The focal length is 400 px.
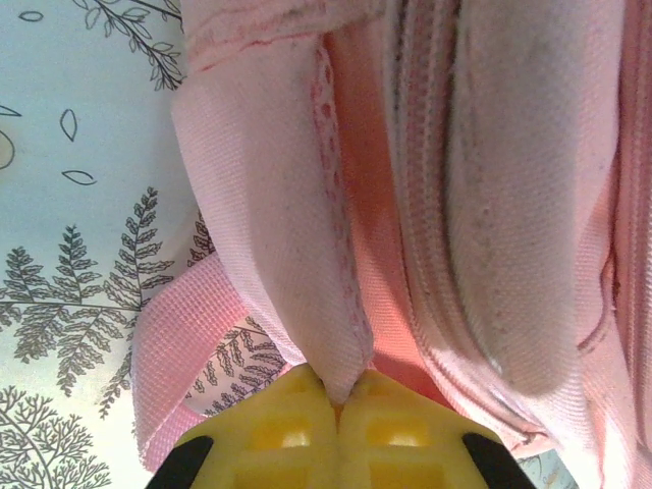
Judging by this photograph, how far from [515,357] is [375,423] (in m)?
0.036

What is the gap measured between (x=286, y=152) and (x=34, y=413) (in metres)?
0.099

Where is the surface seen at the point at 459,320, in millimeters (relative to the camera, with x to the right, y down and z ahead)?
(30, 17, 90)

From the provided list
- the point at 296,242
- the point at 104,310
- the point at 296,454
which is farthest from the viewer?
the point at 104,310

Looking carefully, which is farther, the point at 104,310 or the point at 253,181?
the point at 104,310

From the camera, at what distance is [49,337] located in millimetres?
102

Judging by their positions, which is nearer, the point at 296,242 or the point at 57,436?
the point at 296,242

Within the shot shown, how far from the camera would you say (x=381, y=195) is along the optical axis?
0.091m

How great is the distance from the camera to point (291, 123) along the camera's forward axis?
79 mm

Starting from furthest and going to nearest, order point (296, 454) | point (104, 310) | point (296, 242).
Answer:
point (104, 310), point (296, 242), point (296, 454)

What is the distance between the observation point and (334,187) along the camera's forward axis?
0.269 feet

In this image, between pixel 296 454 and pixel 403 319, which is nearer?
pixel 296 454

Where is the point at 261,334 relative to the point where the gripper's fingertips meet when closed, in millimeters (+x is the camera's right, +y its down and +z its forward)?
(-25, -4, 43)

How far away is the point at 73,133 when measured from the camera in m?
0.093

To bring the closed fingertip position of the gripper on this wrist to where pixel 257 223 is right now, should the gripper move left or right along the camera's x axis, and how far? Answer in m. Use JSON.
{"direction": "left", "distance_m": 0.017}

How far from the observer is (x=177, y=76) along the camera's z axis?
101 millimetres

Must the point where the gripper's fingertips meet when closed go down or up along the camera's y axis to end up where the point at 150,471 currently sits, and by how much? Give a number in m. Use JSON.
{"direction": "down", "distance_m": 0.038}

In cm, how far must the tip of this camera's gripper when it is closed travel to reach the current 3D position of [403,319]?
2.4

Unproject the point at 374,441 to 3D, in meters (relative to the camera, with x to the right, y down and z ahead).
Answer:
(0.008, 0.035, 0.070)

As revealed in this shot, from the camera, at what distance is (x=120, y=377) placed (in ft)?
0.378

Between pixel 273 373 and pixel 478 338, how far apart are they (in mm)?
82

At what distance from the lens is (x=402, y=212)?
87 mm

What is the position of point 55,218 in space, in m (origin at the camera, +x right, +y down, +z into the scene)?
(-0.067, -0.006, 0.096)

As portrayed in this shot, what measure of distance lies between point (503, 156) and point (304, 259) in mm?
43

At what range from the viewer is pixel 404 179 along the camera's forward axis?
8.3 centimetres

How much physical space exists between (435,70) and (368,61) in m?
0.014

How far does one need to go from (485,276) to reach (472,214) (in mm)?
14
